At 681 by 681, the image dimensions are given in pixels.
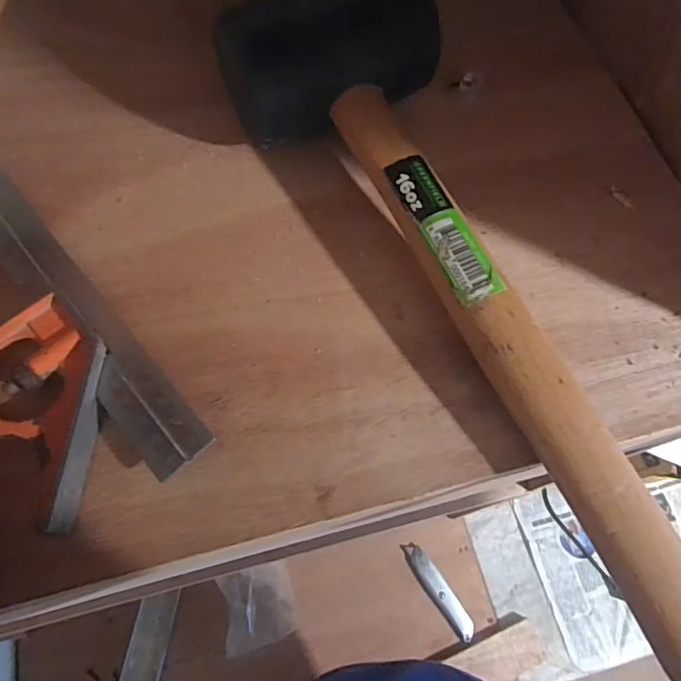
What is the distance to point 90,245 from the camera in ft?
0.75

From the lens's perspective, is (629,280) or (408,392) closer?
(408,392)

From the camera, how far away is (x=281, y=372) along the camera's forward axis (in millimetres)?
209

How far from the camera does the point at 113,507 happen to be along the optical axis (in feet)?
0.62

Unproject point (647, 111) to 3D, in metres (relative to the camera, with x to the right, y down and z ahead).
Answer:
(0.158, -0.118, 0.263)

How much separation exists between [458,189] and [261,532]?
18.0 centimetres

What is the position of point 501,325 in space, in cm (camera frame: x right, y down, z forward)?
(6.0, -0.6, 19.1)

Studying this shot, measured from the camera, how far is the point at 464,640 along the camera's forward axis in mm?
770

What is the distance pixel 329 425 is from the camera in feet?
0.65

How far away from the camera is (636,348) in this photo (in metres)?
0.21

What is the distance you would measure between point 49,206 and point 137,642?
2.487 ft

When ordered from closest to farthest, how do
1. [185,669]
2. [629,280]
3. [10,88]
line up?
[629,280] → [10,88] → [185,669]

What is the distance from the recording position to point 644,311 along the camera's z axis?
0.22 metres

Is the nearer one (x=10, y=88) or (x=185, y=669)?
(x=10, y=88)

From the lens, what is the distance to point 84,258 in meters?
0.23

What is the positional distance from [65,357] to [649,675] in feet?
6.31

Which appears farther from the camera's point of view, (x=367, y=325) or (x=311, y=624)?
(x=311, y=624)

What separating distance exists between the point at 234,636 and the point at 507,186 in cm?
77.5

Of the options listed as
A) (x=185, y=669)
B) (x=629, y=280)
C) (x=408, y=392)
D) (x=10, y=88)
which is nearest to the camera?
(x=408, y=392)

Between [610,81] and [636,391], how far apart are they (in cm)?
17.8

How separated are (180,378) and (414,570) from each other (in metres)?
0.73

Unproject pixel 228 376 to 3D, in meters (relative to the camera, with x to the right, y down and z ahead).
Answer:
(-0.046, 0.015, 0.208)

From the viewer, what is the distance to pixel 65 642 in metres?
0.78
